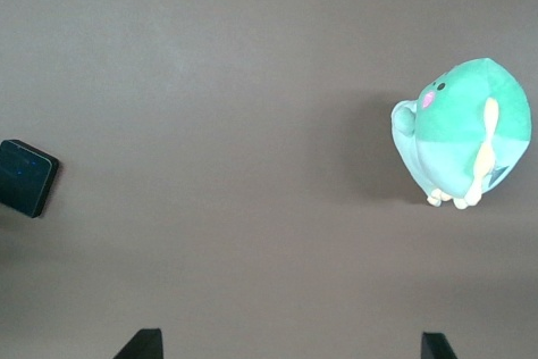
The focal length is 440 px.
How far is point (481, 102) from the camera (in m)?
0.377
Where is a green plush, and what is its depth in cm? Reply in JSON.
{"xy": [462, 135], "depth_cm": 38.3}
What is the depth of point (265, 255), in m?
0.578
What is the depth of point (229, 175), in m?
0.568
